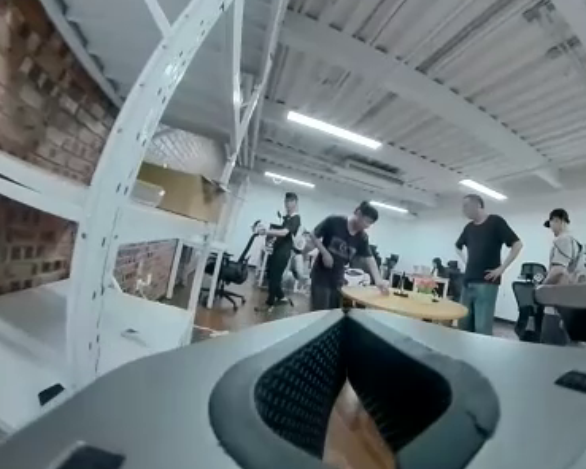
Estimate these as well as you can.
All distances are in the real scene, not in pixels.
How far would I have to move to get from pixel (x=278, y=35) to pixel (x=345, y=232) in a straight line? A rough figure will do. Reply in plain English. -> Taking depth into account, pixel (x=278, y=35) and pixel (x=345, y=232) are 1.87 metres apart.
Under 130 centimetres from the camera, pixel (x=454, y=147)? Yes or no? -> No.
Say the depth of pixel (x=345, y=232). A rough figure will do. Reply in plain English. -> Looking through the camera, pixel (x=345, y=232) is about 2.14 metres away.
